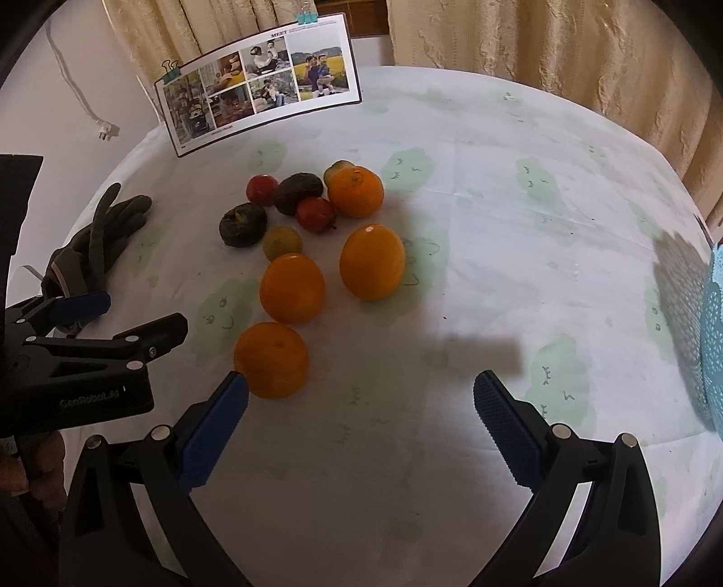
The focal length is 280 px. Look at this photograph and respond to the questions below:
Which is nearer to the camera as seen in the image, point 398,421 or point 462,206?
point 398,421

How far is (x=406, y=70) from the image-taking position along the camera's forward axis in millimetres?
319

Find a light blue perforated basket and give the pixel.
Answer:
(712, 339)

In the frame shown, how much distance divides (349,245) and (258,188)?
11.3cm

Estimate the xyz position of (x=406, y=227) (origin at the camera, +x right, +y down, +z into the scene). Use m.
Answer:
(0.034, -0.048, 0.188)

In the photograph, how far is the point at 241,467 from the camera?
125 millimetres

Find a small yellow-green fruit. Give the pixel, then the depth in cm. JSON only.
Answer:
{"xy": [283, 243], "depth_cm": 17.2}

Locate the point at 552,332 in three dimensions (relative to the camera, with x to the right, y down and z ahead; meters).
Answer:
(0.117, 0.021, 0.136)

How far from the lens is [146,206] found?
0.250 metres

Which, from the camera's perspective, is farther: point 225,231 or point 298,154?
point 298,154

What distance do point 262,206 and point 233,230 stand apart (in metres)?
0.041

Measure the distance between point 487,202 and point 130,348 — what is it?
24.3 cm

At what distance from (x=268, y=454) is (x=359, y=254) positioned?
0.396 ft

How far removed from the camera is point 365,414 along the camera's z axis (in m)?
0.134

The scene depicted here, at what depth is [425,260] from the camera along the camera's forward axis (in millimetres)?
173

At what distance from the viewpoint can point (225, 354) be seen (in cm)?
16.0

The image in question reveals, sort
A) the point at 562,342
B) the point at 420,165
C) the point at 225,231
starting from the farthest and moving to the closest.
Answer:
the point at 420,165
the point at 225,231
the point at 562,342

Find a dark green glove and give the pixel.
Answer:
[91, 244]

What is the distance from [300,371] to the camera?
0.132 meters

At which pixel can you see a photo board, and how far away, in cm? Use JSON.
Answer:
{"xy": [258, 86], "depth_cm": 28.1}

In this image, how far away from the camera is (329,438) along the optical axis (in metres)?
0.130
